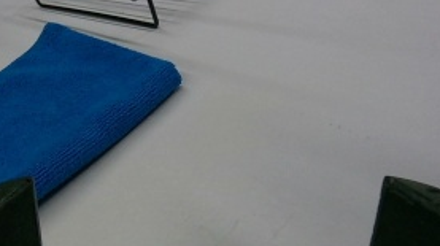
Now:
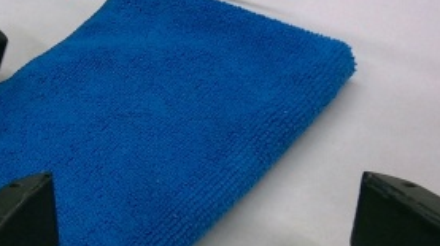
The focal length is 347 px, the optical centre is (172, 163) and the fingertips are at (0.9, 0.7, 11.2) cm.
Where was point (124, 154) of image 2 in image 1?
[23, 138]
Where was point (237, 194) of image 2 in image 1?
[82, 153]
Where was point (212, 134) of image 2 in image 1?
[78, 121]
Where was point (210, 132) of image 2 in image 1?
[77, 120]
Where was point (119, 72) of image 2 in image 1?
[32, 89]
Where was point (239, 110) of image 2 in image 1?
[98, 106]
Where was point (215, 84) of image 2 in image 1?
[89, 93]
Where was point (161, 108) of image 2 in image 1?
[53, 109]
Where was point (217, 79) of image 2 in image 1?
[92, 89]
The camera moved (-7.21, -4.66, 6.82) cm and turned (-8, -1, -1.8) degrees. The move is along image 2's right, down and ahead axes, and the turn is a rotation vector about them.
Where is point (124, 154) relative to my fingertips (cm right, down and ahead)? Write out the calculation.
Same point in image 1: (23, 138)
Lens distortion: small
Without the rotation = (23, 138) rotated by (8, 1, 1.8) degrees = (29, 84)
Parallax in x = 29 - 124 = -95 px
Pixels from centre = 29 - 172 = -143 px
Depth = (focal length * move right - pixels from centre * move ahead) / parallax = (347 * (-7.21) - (-143) * 6.82) / (-95) = (-2501.87 - (-975.26)) / (-95) = -1526.61 / (-95) = 16.1 cm
Right of the camera = (x - centre x) * depth / focal length = (124 - 172) * 16.1 / 347 = -2.2 cm
Down from the camera = (y - centre y) * depth / focal length = (154 - 163) * 16.1 / 347 = -0.4 cm
From the fingertips = (right, down, depth) - fingertips = (-2.2, -0.4, 16.1) - (0.9, 0.7, 11.2) = (-3.1, -1.1, 4.9) cm
Between the fingers? no
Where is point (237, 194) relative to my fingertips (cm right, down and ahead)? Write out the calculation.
Same point in image 1: (82, 153)
Lens distortion: small
Without the rotation = (82, 153) rotated by (8, 1, 1.8) degrees = (88, 101)
Parallax in x = 88 - 237 = -149 px
Pixels from centre = 88 - 172 = -84 px
Depth = (focal length * move right - pixels from centre * move ahead) / parallax = (347 * (-7.21) - (-84) * 6.82) / (-149) = (-2501.87 - (-572.88)) / (-149) = -1928.99 / (-149) = 12.9 cm
Right of the camera = (x - centre x) * depth / focal length = (237 - 172) * 12.9 / 347 = 2.4 cm
Down from the camera = (y - centre y) * depth / focal length = (194 - 163) * 12.9 / 347 = 1.2 cm
From the fingertips = (right, down, depth) - fingertips = (2.4, 1.2, 12.9) - (0.9, 0.7, 11.2) = (1.5, 0.5, 1.7) cm
Between the fingers? no
